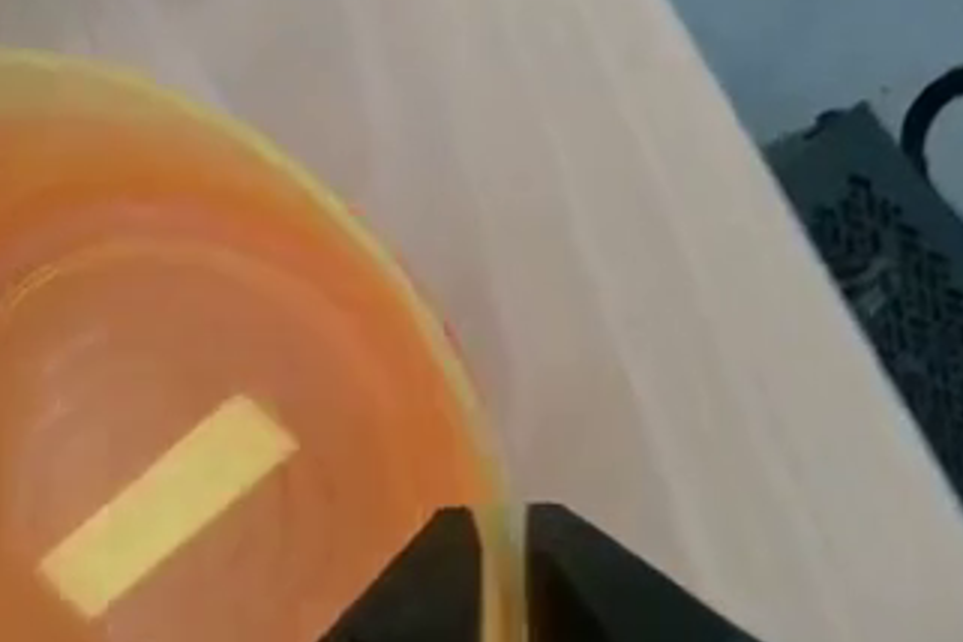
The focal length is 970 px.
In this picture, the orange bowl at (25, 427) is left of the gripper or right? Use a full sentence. In the photo, the orange bowl is found to the left of the gripper.
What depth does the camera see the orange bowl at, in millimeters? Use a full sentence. Seen from the camera, the orange bowl lies at a depth of 165mm.
